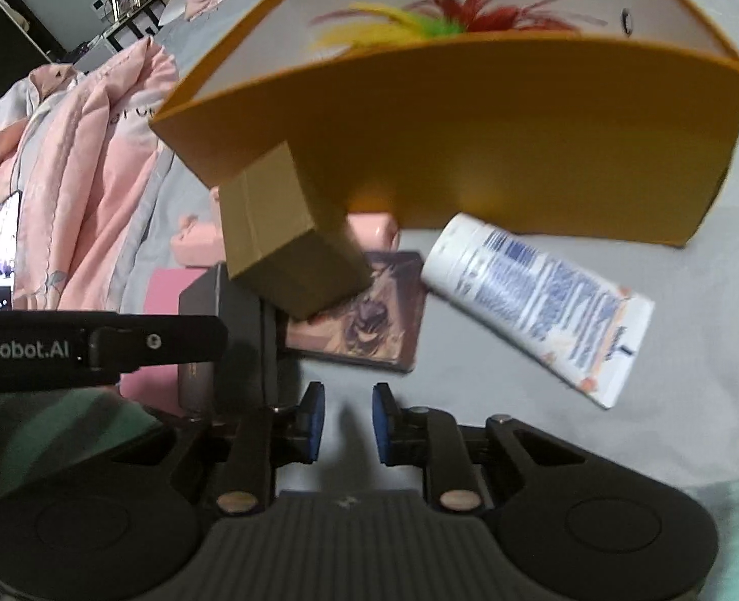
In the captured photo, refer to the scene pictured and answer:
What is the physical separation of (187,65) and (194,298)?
0.651 metres

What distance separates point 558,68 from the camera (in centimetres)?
10.5

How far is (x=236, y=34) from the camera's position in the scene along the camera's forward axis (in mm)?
227

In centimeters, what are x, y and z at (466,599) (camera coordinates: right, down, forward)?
(1.2, 3.7, 3.5)

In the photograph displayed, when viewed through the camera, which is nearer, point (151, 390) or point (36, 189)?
point (151, 390)

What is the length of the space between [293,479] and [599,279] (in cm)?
19.0

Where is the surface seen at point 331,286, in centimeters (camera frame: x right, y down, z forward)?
(-1.8, -0.7, 18.1)

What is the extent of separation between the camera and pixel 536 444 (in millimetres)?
78

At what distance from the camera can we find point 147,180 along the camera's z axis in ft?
1.167

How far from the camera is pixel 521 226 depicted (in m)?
0.195

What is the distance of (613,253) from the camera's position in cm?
17.6

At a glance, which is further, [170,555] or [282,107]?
[282,107]

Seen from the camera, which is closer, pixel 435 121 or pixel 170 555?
pixel 170 555

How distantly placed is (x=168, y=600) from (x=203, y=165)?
9.07 inches

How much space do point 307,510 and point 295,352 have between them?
16.5 centimetres

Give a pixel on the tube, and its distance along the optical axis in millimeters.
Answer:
[539,305], 165 millimeters

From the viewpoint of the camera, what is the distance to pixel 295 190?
0.506 feet

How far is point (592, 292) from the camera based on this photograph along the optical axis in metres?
0.160
